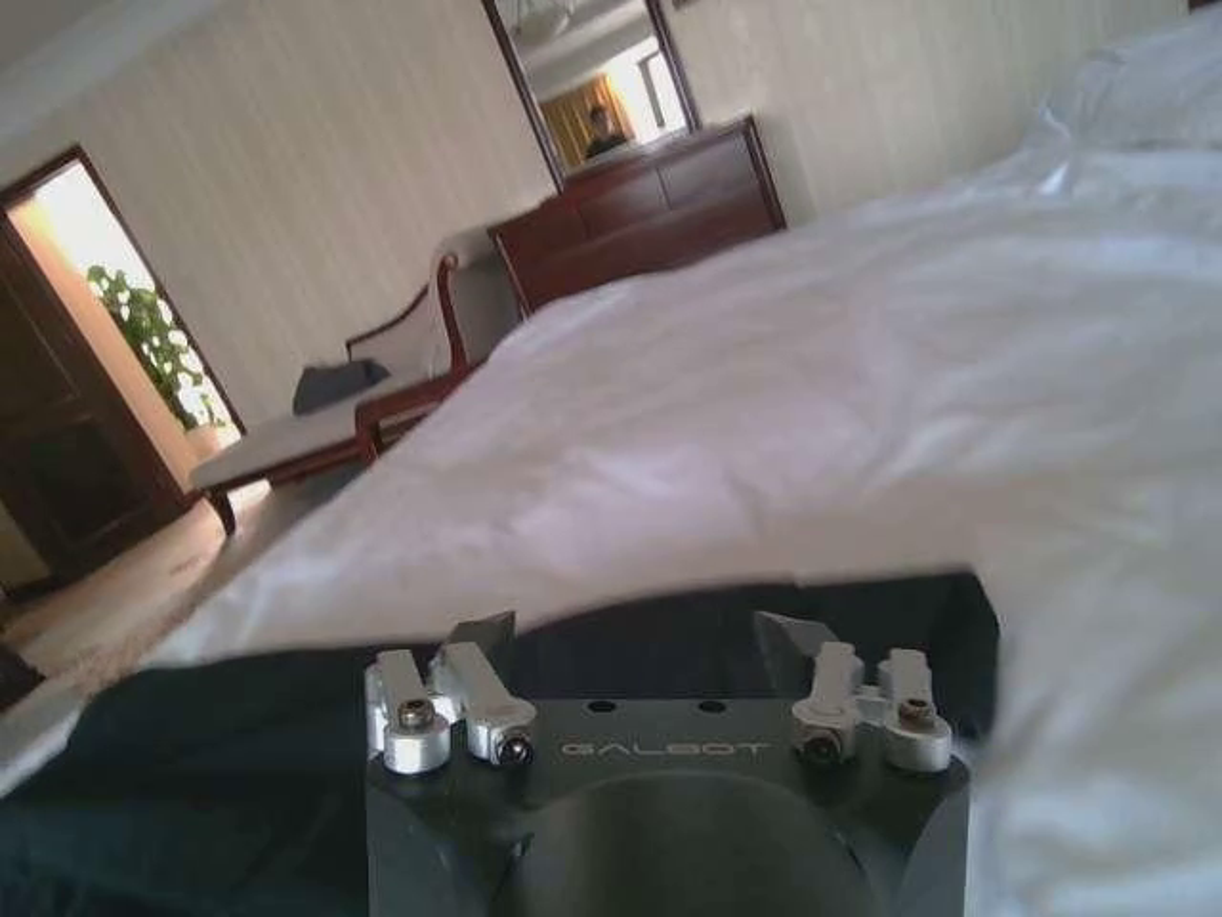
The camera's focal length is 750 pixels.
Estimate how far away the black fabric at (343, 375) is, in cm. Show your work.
Actual size ≈ 44.7 cm
Edge pixels: (294, 395), (376, 363)
Size in the image = sqrt((376 - 294)^2 + (395 - 363)^2) = 88 px
Distance from the camera = focal length * actual size / size in the image = 750 * 44.7 / 88 = 381.0 cm
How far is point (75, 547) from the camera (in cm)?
419.2
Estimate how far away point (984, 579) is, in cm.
33.4
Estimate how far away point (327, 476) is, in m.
4.060
